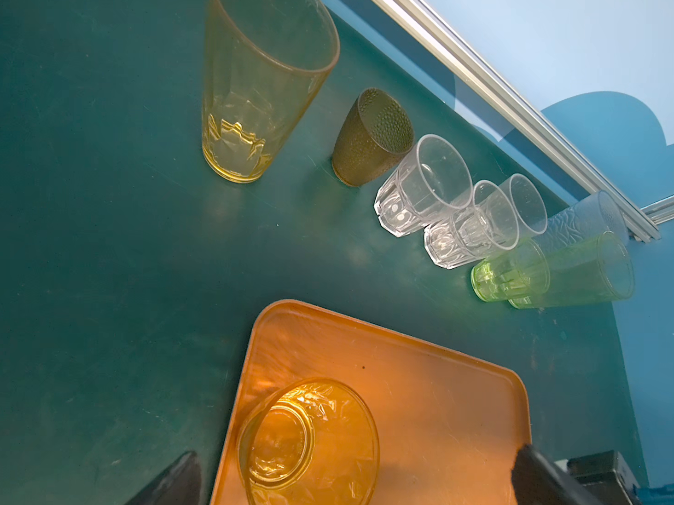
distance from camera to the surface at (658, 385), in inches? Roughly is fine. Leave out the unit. 22
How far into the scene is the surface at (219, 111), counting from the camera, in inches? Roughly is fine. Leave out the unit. 9
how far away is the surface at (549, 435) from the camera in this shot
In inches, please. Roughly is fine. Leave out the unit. 16
